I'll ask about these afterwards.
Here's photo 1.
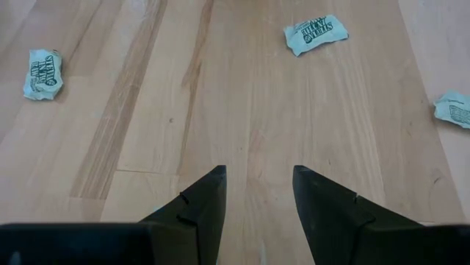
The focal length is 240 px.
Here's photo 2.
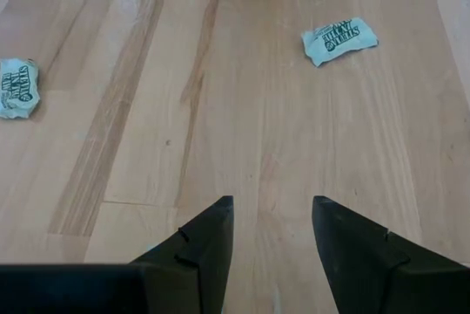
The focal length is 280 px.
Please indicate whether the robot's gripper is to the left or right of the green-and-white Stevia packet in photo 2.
Right.
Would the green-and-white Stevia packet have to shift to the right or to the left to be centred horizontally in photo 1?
Right.
